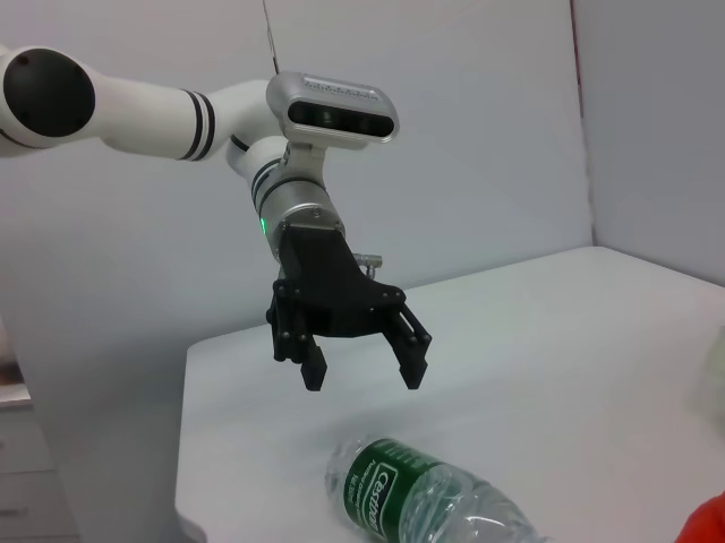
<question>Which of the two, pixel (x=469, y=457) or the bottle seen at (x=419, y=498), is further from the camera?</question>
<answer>Pixel (x=469, y=457).</answer>
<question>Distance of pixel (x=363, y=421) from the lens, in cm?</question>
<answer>60.8 centimetres.</answer>
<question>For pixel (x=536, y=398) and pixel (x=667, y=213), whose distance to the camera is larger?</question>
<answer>Pixel (x=667, y=213).</answer>
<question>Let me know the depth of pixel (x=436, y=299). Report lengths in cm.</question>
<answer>89.3 centimetres.</answer>
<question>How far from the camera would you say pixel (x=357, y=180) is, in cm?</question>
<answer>90.9 centimetres.</answer>
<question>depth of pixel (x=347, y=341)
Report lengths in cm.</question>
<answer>80.5 centimetres.</answer>
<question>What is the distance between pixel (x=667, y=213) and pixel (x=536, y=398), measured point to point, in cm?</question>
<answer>37.1 centimetres.</answer>
